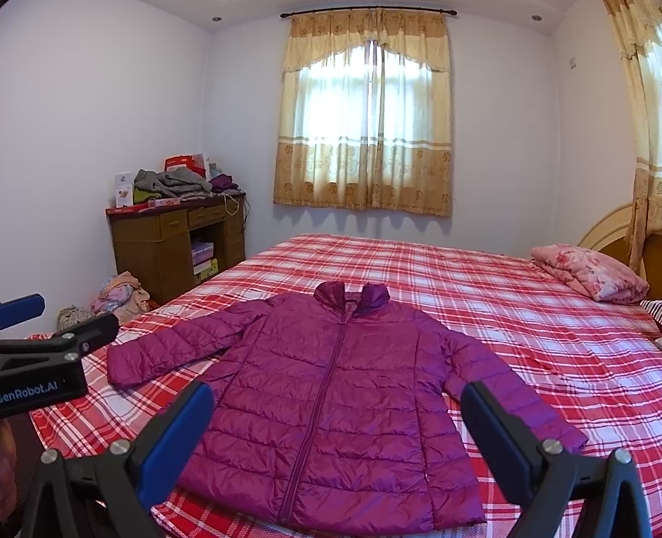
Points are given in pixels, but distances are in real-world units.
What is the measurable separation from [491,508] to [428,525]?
86 mm

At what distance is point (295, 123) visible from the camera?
2.351 m

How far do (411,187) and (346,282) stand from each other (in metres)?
1.602

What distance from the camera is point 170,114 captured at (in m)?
2.170

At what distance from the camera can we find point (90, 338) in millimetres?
119

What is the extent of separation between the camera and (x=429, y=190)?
2223mm

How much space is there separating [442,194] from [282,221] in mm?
1414

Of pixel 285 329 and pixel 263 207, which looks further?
pixel 263 207

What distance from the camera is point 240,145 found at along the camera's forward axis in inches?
101.36

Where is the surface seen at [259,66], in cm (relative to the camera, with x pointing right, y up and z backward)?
(-68.3, 199.0, -233.4)

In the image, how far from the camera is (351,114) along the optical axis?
7.290ft

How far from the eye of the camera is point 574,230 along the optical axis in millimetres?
1647

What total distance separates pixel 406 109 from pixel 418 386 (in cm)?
231.7

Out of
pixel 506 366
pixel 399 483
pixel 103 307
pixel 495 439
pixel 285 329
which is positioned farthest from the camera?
pixel 103 307

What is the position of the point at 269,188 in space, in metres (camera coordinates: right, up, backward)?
(-0.556, 0.746, -2.609)

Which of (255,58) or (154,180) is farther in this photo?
(255,58)

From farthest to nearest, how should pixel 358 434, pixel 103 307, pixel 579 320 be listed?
pixel 103 307
pixel 579 320
pixel 358 434

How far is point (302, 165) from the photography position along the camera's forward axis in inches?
95.76

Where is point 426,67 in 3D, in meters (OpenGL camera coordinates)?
(0.781, 1.709, -1.961)

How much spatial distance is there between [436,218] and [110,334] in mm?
2406

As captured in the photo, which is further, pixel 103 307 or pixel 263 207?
pixel 263 207

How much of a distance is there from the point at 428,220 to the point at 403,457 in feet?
7.331

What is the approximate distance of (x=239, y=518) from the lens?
0.219 m
